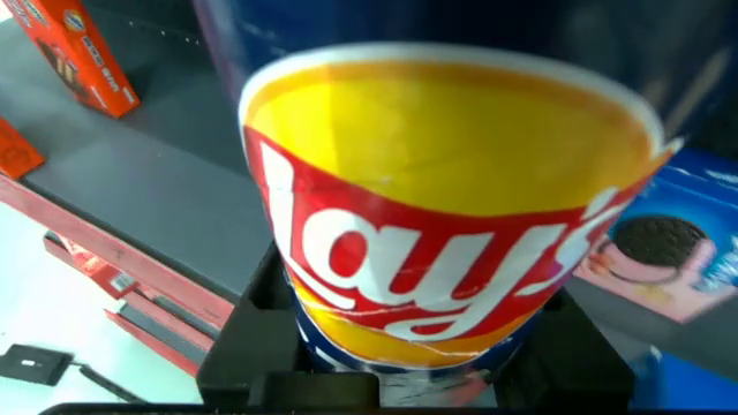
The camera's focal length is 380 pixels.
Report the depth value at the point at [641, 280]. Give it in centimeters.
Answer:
roughly 32.1 centimeters
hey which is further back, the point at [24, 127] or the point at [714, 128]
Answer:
the point at [24, 127]
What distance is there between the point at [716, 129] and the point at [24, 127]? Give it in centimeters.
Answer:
roughly 79.7 centimeters
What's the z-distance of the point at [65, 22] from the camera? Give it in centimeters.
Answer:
roughly 39.2 centimeters
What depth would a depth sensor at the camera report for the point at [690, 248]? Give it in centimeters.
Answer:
roughly 27.9 centimeters
